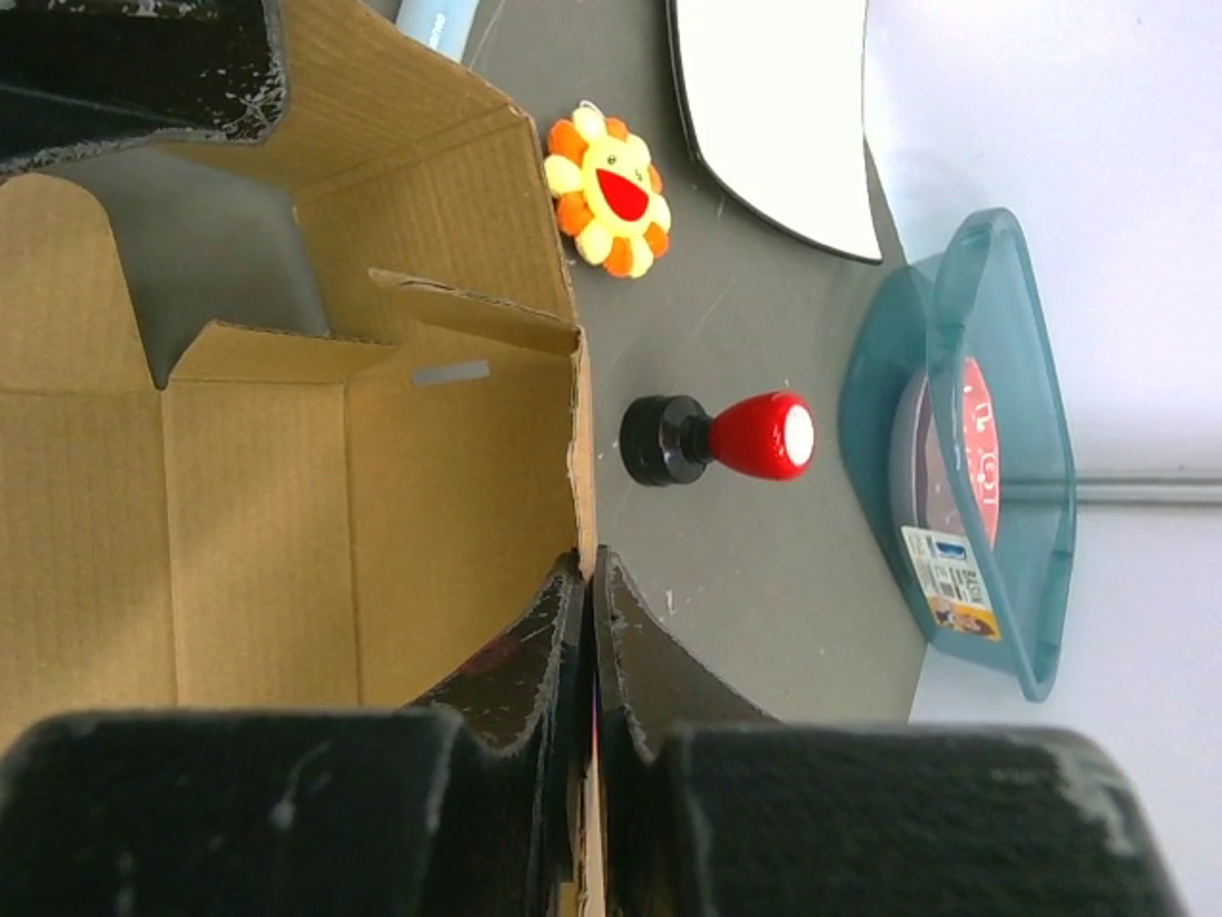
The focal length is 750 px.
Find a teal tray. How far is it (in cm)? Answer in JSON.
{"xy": [965, 304], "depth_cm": 44.5}
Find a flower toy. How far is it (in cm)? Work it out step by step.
Location: (604, 182)
Edge pixels: (582, 103), (630, 276)
Size in pixels = √((630 − 582)² + (276 − 103)²) = 180 px
Physical size ≈ 7.1 cm
Distance from the camera = focal length × physical size ÷ size in pixels = 750 × 7.1 ÷ 180 = 29.6 cm
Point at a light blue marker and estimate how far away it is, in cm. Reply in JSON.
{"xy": [443, 33], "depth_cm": 23.9}
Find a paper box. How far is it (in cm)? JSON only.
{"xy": [308, 524], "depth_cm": 21.5}
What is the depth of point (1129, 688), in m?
0.584
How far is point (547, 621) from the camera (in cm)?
10.5
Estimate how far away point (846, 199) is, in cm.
46.9
